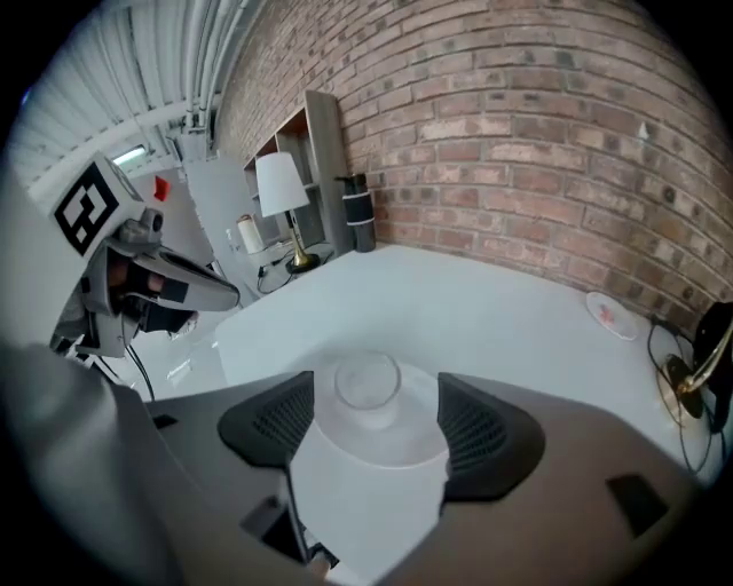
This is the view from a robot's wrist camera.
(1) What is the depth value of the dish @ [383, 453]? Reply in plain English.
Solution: The depth at the dish @ [383, 453] is 13.9 centimeters.
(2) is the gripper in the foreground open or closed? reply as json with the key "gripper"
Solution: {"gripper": "open"}
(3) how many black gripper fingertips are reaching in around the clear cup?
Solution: two of them
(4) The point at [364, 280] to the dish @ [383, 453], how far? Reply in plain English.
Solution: A straight line from the point at [364, 280] to the dish @ [383, 453] would be 34.5 centimeters long.
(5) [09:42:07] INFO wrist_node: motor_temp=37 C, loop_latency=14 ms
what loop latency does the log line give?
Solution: 14 ms
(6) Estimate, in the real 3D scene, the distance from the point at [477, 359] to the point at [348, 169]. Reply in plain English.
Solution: The vector from the point at [477, 359] to the point at [348, 169] has a length of 69.9 centimeters.
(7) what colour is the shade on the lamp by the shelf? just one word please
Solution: white
